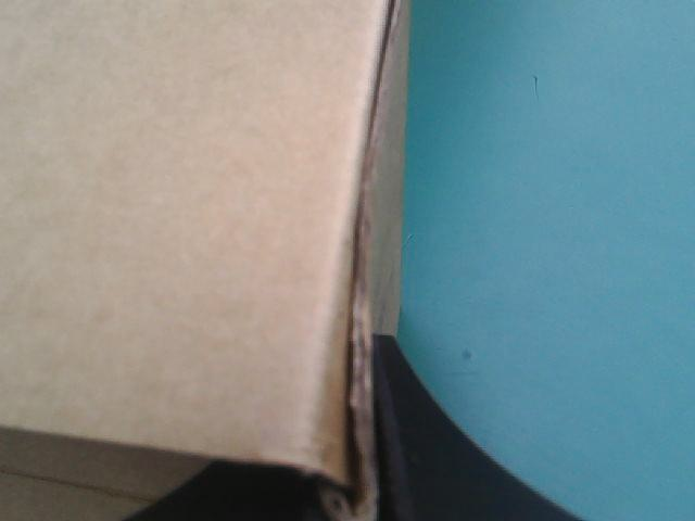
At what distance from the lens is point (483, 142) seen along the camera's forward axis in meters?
0.287

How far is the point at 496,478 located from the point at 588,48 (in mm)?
291

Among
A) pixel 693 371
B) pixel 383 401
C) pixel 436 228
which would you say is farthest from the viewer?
pixel 436 228

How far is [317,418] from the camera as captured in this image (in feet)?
0.255

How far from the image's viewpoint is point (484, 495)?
0.065 meters

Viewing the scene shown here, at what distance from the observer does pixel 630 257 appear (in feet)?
0.792

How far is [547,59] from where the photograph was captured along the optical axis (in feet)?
0.994

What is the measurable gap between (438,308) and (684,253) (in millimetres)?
109

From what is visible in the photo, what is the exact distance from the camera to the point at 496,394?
227 millimetres

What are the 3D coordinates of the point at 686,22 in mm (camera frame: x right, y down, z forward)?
(185, -116, 293)

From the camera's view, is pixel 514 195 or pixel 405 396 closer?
pixel 405 396

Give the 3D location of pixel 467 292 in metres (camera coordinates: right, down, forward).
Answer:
(0.056, 0.027, 0.250)

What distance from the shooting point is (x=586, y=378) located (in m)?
0.222

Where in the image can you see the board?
[185,217]

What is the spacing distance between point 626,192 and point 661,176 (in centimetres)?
1.8

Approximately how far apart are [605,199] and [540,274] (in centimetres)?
5.0

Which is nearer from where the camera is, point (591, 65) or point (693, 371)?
point (693, 371)

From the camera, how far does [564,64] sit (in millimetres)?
299
